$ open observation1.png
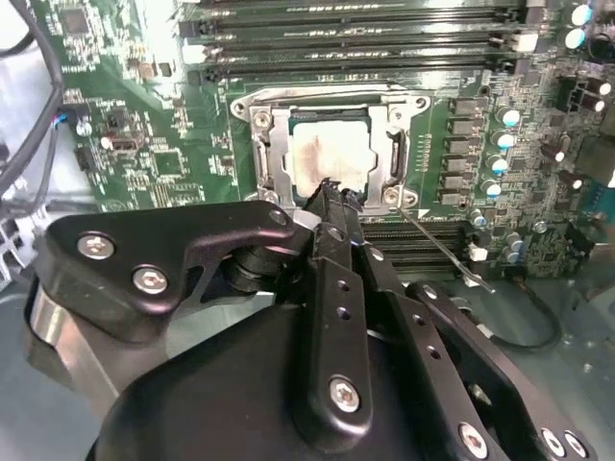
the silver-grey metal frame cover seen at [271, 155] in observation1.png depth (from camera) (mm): 206
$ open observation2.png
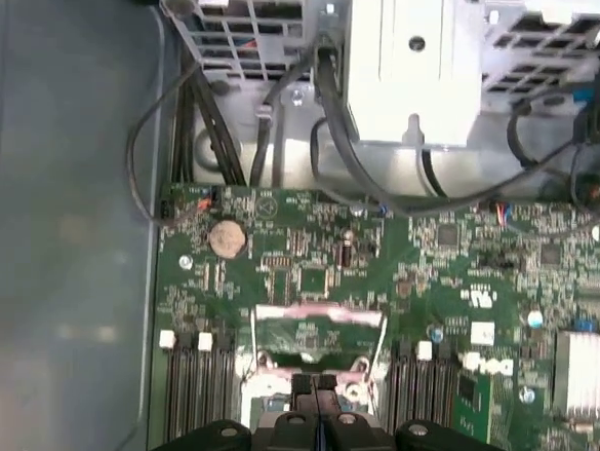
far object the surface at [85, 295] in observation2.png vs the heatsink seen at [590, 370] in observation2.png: heatsink seen at [590, 370] in observation2.png
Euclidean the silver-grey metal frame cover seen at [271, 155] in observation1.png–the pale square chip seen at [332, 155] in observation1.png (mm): 33
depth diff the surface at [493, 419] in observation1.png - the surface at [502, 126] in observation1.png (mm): -111
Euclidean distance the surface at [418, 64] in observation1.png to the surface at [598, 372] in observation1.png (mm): 177
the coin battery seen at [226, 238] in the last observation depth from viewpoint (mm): 223
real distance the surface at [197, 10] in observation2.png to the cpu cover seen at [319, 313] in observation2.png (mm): 159
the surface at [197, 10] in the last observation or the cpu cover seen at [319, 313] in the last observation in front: surface at [197, 10] in the last observation
